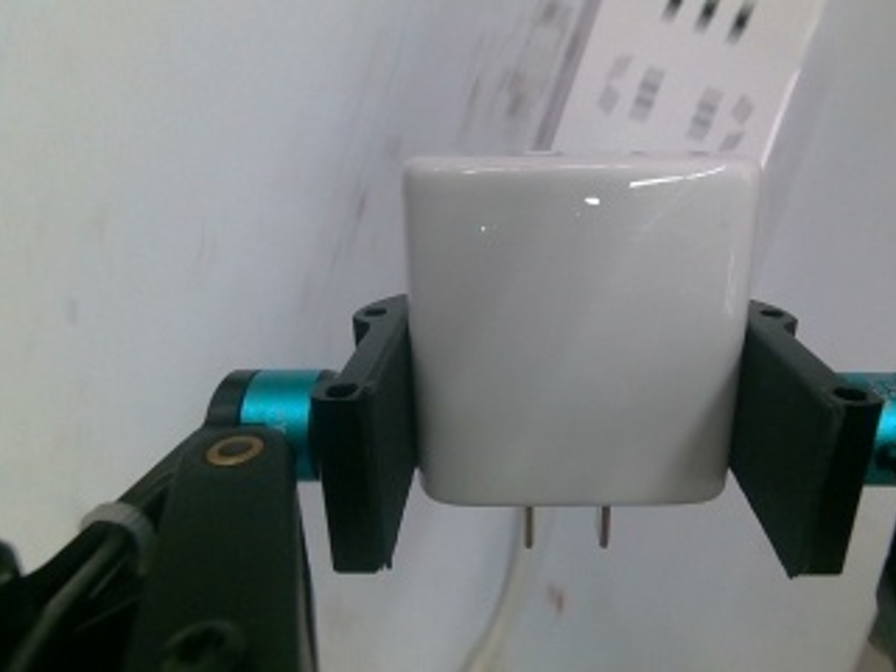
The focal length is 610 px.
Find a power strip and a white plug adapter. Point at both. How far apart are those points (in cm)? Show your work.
Power strip: at (693, 63), depth ≈ 26.2 cm
White plug adapter: at (581, 256), depth ≈ 8.8 cm
Difference in the image plane ≈ 12.7 cm
Depth difference = 26.2 - 8.8 = 17.4 cm
Total distance = √(difference in the image plane² + depth difference²) = √(12.7² + 17.4²) = 21.5 cm
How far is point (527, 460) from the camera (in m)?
0.097
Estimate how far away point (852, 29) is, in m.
0.290
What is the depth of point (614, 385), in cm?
9.3
